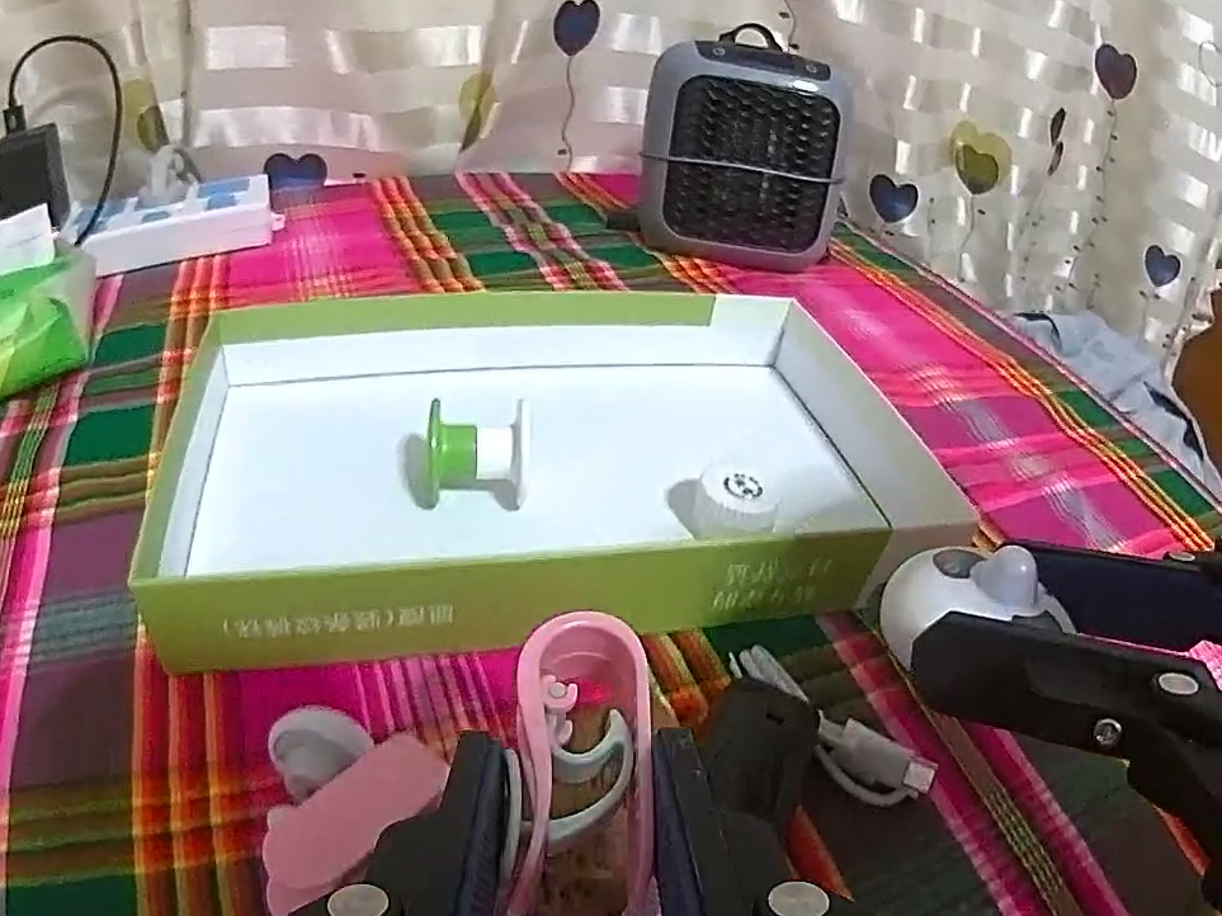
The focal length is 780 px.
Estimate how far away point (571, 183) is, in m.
0.53
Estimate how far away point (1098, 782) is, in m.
0.19
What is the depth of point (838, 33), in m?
0.50
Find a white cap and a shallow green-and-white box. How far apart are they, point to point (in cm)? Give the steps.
White cap: pixel (731, 501), depth ≈ 23.4 cm
Shallow green-and-white box: pixel (293, 536), depth ≈ 23.0 cm
Gap in the image plane ≈ 13.5 cm
Depth gap = 23.4 - 23.0 = 0.4 cm
Straight-line distance = √(gap in the image plane² + depth gap²) = √(13.5² + 0.4²) = 13.5 cm
